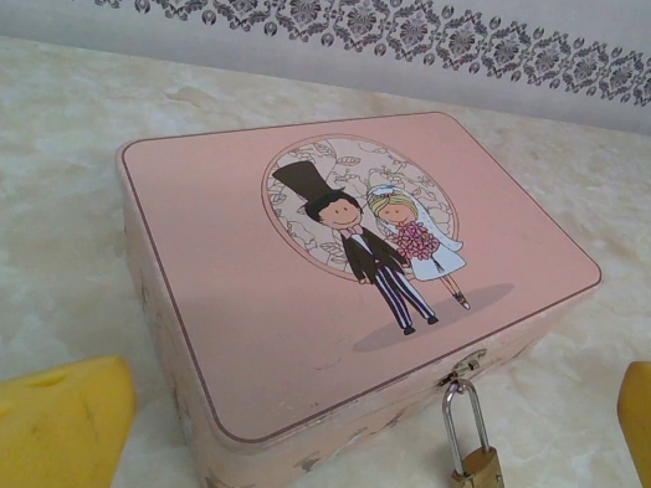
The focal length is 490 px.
**Question:** Which vertical edge of the picture, right or left, is nearest to the padlock located at 477,478? Answer in JSON.
**Answer:** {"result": "right"}

**Question:** In a horizontally flipped, selfie-style version of this photo, is the padlock located at 477,478 on the right or left? Answer in JSON.
**Answer:** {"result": "left"}

